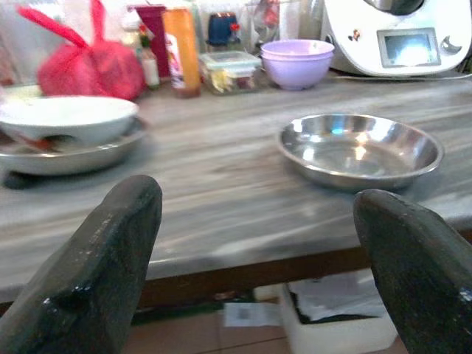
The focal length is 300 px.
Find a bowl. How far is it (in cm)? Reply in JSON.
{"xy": [344, 151], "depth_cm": 34.1}
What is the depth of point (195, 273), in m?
0.229
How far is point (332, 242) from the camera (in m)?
0.237
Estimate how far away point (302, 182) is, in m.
0.300
